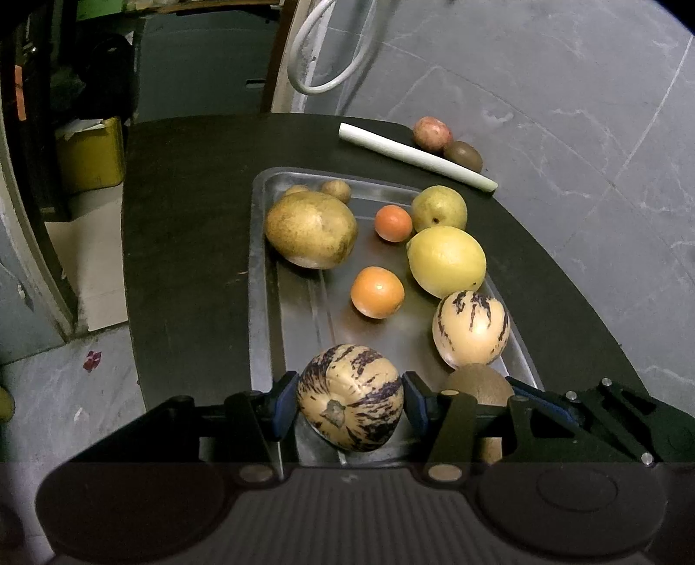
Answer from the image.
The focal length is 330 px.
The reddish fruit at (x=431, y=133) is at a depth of 0.452 m.
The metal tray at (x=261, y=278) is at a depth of 0.198 m.
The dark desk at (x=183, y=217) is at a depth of 0.231 m.
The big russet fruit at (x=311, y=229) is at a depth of 0.198 m.
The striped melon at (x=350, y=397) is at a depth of 0.132 m.
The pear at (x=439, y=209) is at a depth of 0.266 m.
